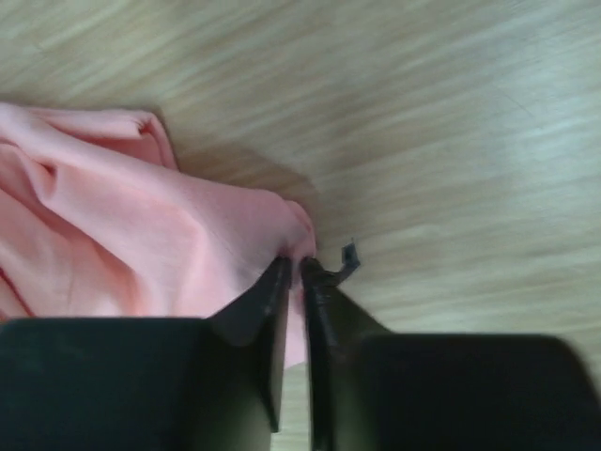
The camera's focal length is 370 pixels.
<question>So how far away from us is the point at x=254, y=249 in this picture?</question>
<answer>13.8 centimetres</answer>
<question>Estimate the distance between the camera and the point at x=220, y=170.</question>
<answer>14.2 centimetres</answer>
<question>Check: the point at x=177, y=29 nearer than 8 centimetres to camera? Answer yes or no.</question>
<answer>No</answer>
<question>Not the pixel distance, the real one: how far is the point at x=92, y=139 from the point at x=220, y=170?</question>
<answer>5.0 centimetres</answer>
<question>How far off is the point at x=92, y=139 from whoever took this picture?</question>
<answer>14.0 centimetres</answer>
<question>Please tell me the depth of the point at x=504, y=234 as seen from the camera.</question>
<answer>12.7 centimetres</answer>
